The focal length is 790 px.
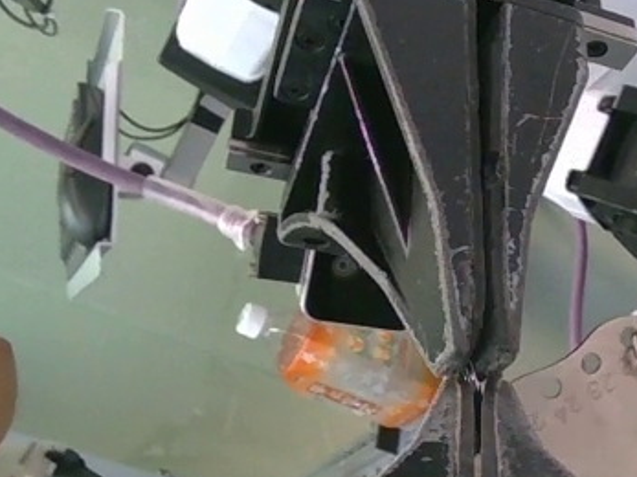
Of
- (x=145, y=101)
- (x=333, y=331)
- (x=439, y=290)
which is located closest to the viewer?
(x=439, y=290)

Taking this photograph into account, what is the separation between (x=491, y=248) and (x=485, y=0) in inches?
2.37

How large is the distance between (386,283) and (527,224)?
0.04 meters

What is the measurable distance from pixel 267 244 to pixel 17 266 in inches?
56.45

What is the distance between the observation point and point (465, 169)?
0.467ft

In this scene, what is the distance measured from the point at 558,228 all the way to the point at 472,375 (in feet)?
1.98

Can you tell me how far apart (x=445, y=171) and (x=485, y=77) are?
27 mm

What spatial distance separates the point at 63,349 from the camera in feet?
5.95

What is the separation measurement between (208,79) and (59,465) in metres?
0.65

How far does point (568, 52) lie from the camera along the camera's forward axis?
0.534 feet

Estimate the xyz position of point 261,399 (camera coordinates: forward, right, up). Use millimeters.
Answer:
(1863, -123, -370)

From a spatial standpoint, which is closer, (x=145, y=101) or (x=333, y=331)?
(x=333, y=331)

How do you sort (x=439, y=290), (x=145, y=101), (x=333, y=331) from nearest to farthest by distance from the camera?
(x=439, y=290), (x=333, y=331), (x=145, y=101)

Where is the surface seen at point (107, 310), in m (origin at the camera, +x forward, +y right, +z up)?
(1.685, -0.406, -0.148)

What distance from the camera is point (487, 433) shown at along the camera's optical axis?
0.345 feet

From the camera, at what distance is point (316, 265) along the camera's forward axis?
0.28m

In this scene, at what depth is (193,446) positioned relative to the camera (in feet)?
6.82

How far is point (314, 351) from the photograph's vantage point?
726 mm

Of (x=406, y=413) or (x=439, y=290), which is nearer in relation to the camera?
(x=439, y=290)

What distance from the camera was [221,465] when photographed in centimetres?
212.2

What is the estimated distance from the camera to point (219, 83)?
53.8 cm

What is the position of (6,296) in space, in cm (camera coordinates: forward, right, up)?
(169.1, -59.1, -11.8)
